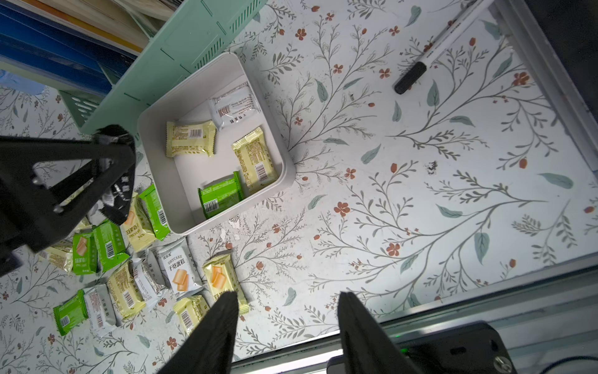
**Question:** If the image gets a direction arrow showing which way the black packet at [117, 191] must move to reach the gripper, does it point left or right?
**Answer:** right

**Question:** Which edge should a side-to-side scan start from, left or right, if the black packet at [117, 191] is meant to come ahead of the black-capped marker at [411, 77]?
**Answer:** left

